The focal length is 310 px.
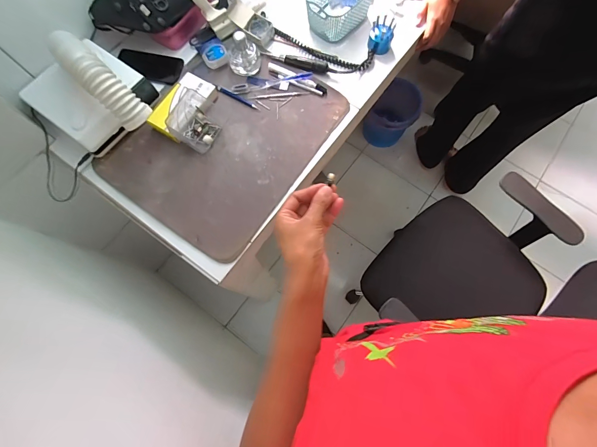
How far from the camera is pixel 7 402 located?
0.474 metres

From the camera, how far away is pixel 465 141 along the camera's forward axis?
4.914 feet

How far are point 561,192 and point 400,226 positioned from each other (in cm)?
83.1

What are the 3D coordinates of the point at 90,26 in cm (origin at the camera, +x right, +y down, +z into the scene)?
(-47.3, -45.1, 72.7)

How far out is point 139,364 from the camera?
0.666 meters

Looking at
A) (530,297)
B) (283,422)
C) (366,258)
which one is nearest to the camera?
(283,422)

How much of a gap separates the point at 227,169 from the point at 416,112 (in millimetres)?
1045

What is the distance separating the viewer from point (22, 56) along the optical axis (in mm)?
695

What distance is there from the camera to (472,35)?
1.210 m

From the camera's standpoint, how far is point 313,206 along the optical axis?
1.242 feet

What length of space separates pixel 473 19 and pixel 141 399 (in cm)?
159.2

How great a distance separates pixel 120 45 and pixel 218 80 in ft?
0.831

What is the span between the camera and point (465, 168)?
4.662 feet

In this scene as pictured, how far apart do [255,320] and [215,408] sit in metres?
0.665

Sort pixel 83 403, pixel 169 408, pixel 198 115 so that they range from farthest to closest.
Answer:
pixel 198 115 → pixel 169 408 → pixel 83 403

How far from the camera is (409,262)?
3.619 ft

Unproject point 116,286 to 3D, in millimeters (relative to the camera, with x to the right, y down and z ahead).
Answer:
(-504, 176, 888)

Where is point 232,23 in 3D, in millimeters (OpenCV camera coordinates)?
(-159, -490, 761)

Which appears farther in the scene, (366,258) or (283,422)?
(366,258)

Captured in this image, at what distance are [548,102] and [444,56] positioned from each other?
2.337 feet

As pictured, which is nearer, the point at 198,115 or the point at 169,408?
the point at 169,408

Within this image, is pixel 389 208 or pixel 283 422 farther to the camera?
pixel 389 208

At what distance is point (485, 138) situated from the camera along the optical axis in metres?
1.318
